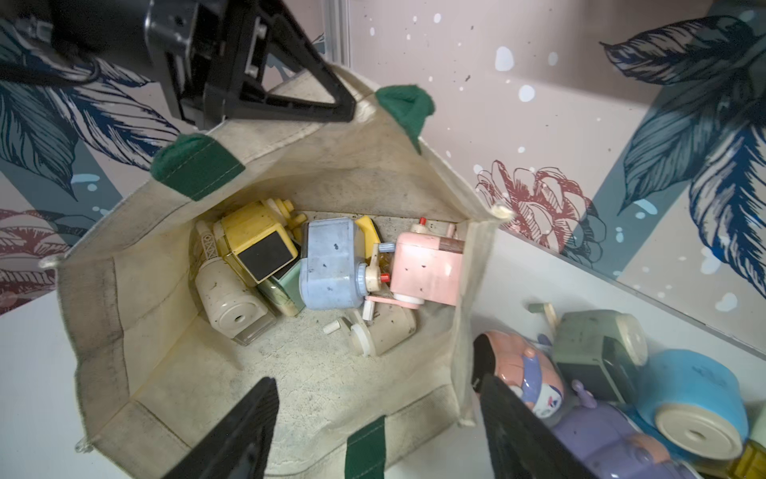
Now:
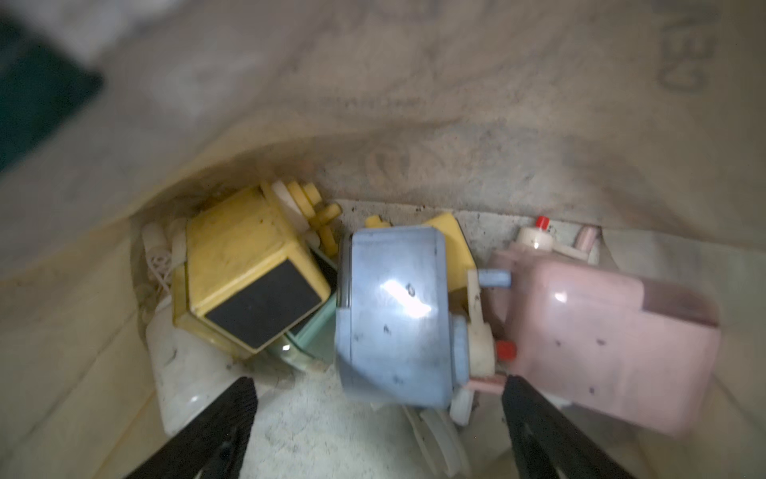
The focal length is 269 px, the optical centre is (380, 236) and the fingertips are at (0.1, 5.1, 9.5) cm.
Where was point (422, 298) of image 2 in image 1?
[341, 249]
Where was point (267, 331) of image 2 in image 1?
[265, 271]
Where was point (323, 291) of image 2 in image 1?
[294, 252]
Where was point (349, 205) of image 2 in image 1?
[311, 214]
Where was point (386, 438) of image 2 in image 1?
[333, 348]
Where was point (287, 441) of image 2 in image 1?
[272, 353]
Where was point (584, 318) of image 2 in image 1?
[416, 256]
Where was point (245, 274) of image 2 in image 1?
[256, 237]
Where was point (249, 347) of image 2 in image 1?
[255, 279]
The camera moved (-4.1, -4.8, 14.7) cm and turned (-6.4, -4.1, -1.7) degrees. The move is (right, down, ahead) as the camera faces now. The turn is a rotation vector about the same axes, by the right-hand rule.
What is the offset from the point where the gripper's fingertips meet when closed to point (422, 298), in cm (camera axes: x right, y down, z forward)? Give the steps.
Same point in image 1: (341, 249)
Lens distortion: small
With the camera's turn undone = (341, 249) rotated by (6.4, 4.1, 1.7) degrees = (361, 218)
Disparity in y = 218 - 298 = -80 px
Pixels from centre = 218 - 236 = -18 px
Depth = (focal length * move down - pixels from centre * move ahead) / disparity = (269 * (-4.8) - (-18) * 14.7) / (-80) = (-1291.2 - (-264.6)) / (-80) = -1026.6 / (-80) = 12.8 cm
Right of the camera: about 2.0 cm
Down from the camera: about 2.7 cm
Offset = (right, down, depth) - fingertips = (2.0, 2.7, 12.8) - (0.1, 5.1, 9.5) = (1.9, -2.4, 3.3) cm
If I closed now, would that point be between the fingertips? no
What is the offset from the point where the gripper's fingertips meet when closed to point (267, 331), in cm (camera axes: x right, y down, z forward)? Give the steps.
Same point in image 1: (265, 271)
Lens distortion: small
With the camera's turn undone = (265, 271) rotated by (6.4, 4.1, 1.7) degrees = (287, 237)
Disparity in y = 237 - 331 = -94 px
Pixels from centre = 237 - 236 = 1 px
Depth = (focal length * move down - pixels from centre * move ahead) / disparity = (269 * (-4.8) - 1 * 14.7) / (-94) = (-1291.2 - 14.7) / (-94) = -1305.9 / (-94) = 13.9 cm
Right of the camera: about -5.8 cm
Down from the camera: about 4.6 cm
Offset = (right, down, depth) - fingertips = (-5.8, 4.6, 13.9) - (0.1, 5.1, 9.5) = (-5.9, -0.5, 4.4) cm
If I closed now, would that point be between the fingertips? no
